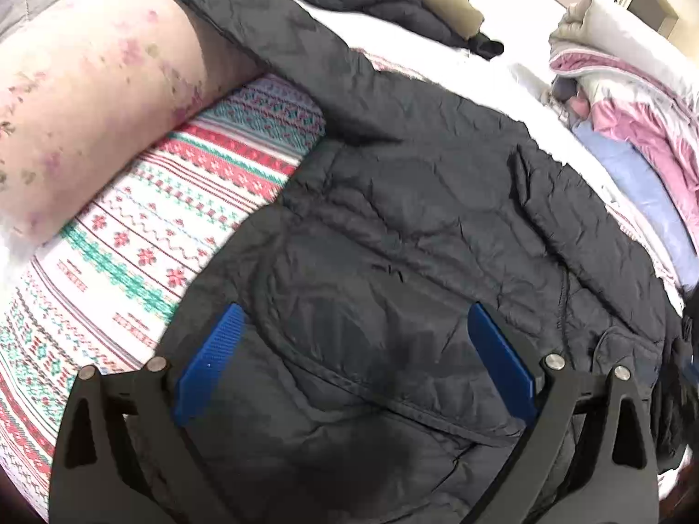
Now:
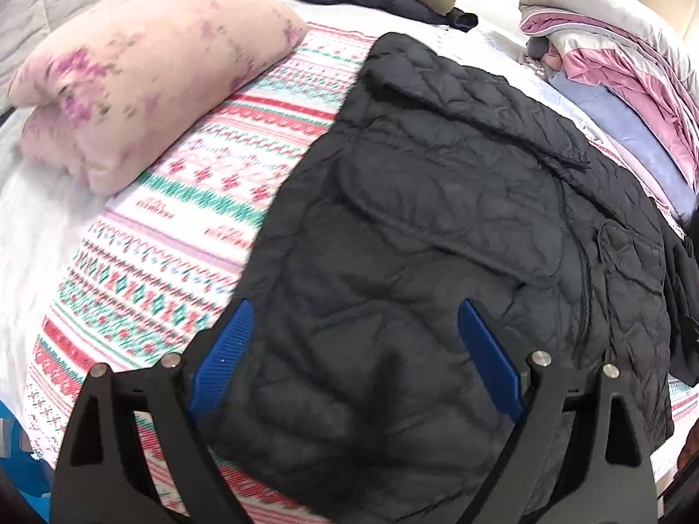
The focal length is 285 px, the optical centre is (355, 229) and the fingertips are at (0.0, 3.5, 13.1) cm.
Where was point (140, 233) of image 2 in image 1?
[57, 301]
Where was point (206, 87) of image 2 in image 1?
[128, 129]
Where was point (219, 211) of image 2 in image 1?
[129, 293]
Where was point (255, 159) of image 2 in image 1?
[181, 226]
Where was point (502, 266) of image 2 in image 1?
[454, 428]
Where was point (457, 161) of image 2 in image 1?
[441, 259]
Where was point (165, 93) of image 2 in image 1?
[67, 149]
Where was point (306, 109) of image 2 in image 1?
[261, 155]
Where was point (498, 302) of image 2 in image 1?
[437, 468]
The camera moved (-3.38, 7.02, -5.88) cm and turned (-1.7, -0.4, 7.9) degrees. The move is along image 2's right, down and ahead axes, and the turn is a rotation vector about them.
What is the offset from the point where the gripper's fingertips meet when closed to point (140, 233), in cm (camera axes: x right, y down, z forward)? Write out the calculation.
In image 1: (57, 301)
Lens distortion: too large to triangulate
Depth ≈ 16.9 cm
Right of the camera ≈ -16.3 cm
Down from the camera ≈ 0.3 cm
From the fingertips = (right, down, depth) - fingertips = (-16.3, 0.3, 16.9) - (0.0, 3.5, 13.1) = (-16.3, -3.2, 3.8) cm
Between the fingers? no
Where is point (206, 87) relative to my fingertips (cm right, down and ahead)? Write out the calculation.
In image 1: (128, 129)
Lens distortion: too large to triangulate
Depth ≈ 19.9 cm
Right of the camera ≈ -12.9 cm
Down from the camera ≈ -12.3 cm
From the fingertips = (right, down, depth) - fingertips = (-12.9, -12.3, 19.9) - (0.0, 3.5, 13.1) = (-12.9, -15.8, 6.8) cm
Between the fingers? no
